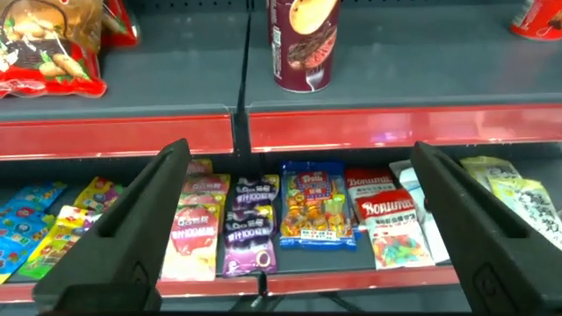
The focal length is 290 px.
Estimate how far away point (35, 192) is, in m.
0.717
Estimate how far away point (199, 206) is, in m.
0.633
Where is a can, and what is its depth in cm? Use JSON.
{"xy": [303, 20], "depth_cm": 25.4}
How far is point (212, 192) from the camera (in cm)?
67.6
